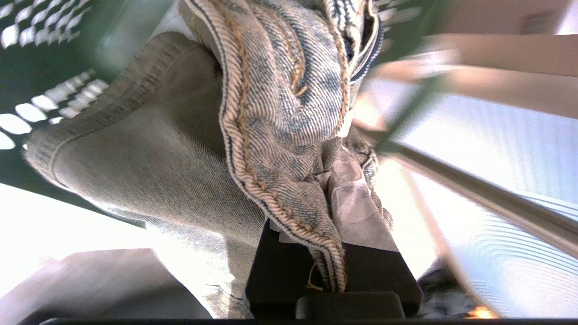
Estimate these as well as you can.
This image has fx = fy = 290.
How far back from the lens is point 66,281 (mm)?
524 millimeters
